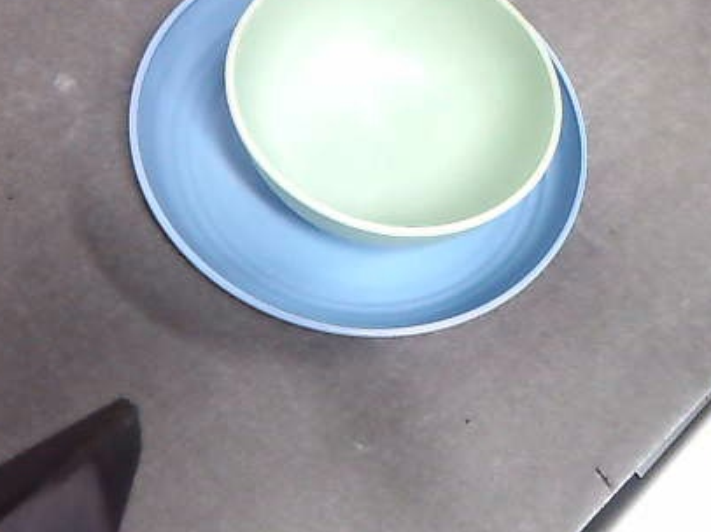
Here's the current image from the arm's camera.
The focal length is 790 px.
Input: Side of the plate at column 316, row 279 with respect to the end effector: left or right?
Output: Left
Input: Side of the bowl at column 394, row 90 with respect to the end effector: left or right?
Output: Left
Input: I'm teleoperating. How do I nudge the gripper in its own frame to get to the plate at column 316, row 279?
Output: 52mm to the left, 68mm down, 202mm forward
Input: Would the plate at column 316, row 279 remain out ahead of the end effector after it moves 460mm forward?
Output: No
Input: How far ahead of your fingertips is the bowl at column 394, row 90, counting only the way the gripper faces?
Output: 279mm
